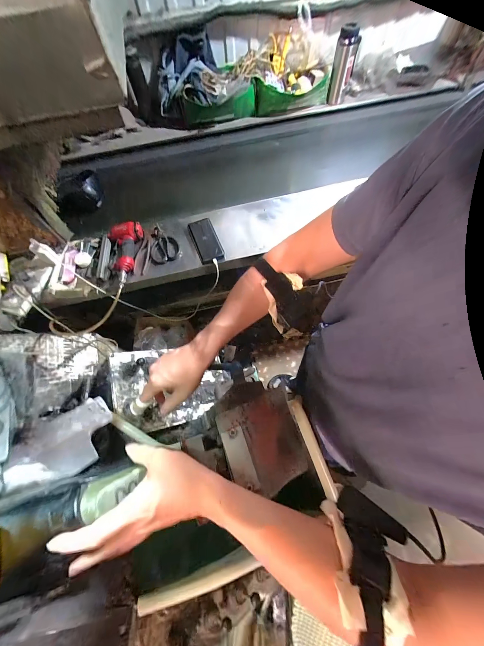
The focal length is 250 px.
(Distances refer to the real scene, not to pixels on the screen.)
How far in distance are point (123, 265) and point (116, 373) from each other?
1.131ft

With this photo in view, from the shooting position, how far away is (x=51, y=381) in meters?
0.733

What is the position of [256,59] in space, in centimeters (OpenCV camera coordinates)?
(5.6, -99.7, 94.6)

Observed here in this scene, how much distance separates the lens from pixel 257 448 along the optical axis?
0.369 metres

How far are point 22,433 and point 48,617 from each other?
0.705 ft

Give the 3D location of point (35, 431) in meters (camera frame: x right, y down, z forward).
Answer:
(-0.303, 0.160, 0.366)

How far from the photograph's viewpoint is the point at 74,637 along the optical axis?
11.44 inches

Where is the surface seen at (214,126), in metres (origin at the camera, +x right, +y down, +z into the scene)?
(-0.114, -0.827, 1.052)

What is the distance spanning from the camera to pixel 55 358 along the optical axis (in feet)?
2.701

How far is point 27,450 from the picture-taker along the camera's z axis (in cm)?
35.2

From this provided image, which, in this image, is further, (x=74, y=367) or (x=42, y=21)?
(x=74, y=367)

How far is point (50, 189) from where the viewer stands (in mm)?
818

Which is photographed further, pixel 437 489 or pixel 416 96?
pixel 416 96

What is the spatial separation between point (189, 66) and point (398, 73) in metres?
0.846

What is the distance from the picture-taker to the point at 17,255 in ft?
2.752

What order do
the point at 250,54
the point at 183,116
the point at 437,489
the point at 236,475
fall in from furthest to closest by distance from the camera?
the point at 183,116 → the point at 250,54 → the point at 236,475 → the point at 437,489

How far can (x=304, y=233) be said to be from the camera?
15.73 inches

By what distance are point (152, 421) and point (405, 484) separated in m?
0.590

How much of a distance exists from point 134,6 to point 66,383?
1.348 metres

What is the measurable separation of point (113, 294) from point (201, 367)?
1.896 feet

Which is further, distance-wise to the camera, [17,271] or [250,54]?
[250,54]

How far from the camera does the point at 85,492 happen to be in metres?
0.289

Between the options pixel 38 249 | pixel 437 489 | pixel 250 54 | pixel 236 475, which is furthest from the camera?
pixel 250 54
